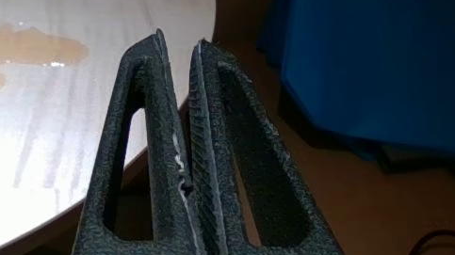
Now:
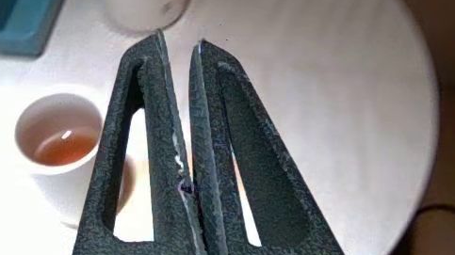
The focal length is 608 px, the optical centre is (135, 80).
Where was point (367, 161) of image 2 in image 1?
[155, 22]
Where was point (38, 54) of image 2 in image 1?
out of view
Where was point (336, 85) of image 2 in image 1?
out of view
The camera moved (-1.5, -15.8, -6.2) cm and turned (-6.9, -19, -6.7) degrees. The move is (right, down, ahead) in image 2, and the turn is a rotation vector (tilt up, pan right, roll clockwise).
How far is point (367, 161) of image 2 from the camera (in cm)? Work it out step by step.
Same point in image 1: (155, 22)
Lens distortion: small
With the camera's turn undone = (155, 22) rotated by (6.9, 19, 6.7) degrees = (381, -45)
Parallax in y = -45 - 161 = -206 px
Pixels from centre = -45 - 80 = -125 px
Depth = (focal length × move down - pixels from centre × move ahead) / parallax = (608 × (-15.8) - (-125) × (-6.2)) / (-206) = (-9606.4 - 775) / (-206) = -10381.4 / (-206) = 50.4 cm
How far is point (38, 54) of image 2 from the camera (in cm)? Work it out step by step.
Same point in image 1: out of view, so can't triangulate
Depth by eye ≈ 62.5 cm
